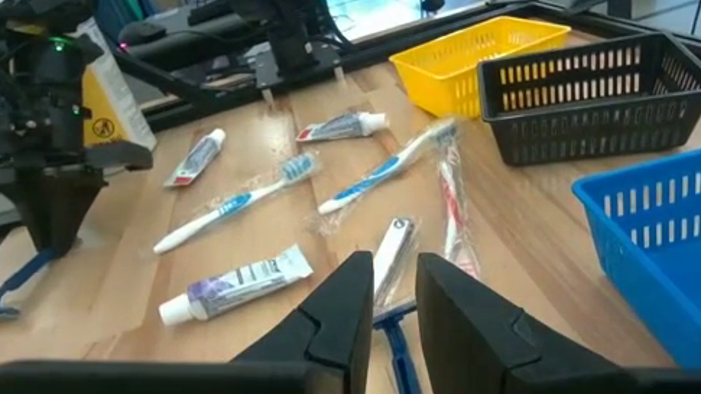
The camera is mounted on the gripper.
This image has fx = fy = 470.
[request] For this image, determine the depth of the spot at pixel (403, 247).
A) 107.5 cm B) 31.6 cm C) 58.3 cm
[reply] B
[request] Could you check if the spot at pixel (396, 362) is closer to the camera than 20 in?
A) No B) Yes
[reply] B
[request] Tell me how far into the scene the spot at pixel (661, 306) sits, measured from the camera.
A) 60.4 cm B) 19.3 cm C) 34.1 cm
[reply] B
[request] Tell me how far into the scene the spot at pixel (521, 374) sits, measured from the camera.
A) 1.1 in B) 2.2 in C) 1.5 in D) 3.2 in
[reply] B
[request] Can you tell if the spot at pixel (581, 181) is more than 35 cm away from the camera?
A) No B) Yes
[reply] A
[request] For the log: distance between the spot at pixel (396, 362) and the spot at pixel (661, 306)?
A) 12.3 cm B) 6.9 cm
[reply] A
